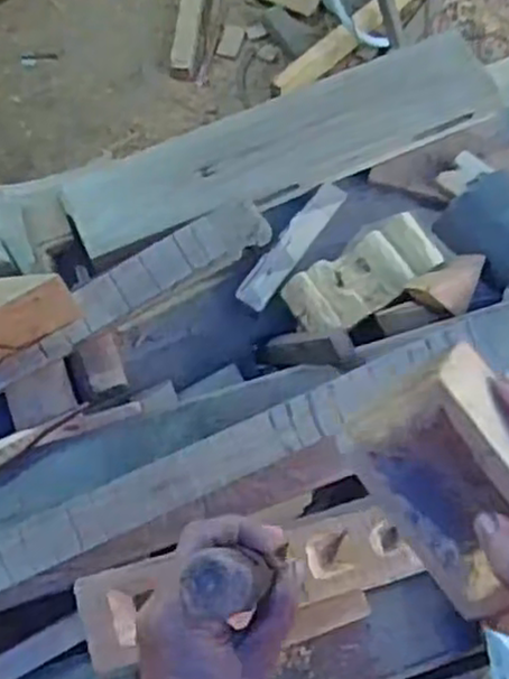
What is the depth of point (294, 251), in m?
0.784
